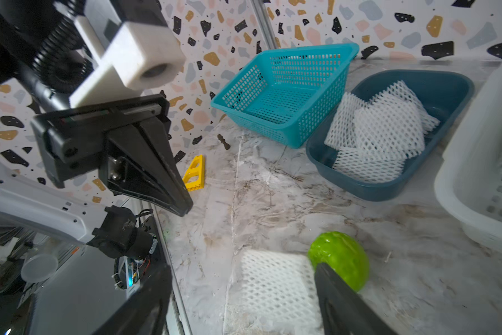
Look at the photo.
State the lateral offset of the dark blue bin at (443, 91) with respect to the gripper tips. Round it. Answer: Right by 33 cm.
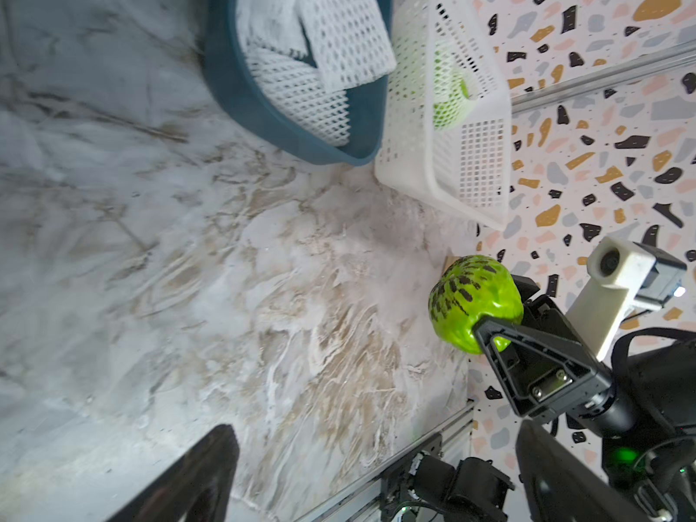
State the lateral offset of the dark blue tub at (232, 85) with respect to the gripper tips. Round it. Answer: Left by 10 cm.
